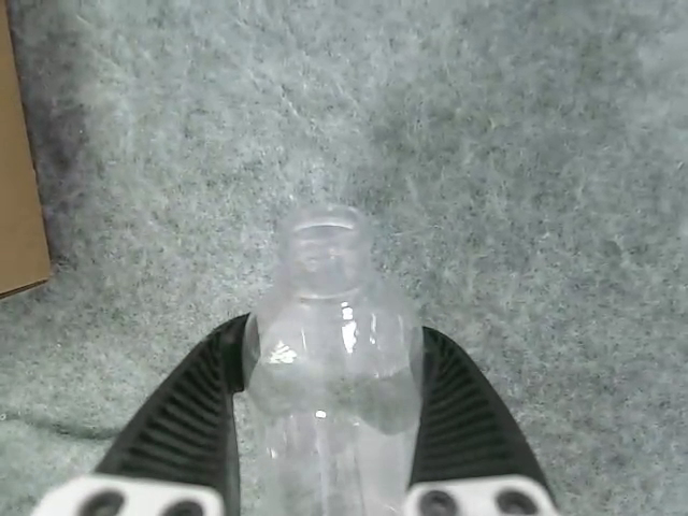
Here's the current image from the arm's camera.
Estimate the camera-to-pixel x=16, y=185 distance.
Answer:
17.1 cm
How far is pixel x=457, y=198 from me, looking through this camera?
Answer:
18.5 cm
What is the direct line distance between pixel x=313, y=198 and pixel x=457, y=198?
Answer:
5.5 cm
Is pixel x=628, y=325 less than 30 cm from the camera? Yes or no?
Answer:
Yes
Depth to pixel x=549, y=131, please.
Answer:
18.2 cm
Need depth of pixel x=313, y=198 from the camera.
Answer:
18.6 cm
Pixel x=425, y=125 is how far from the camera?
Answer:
18.3 cm
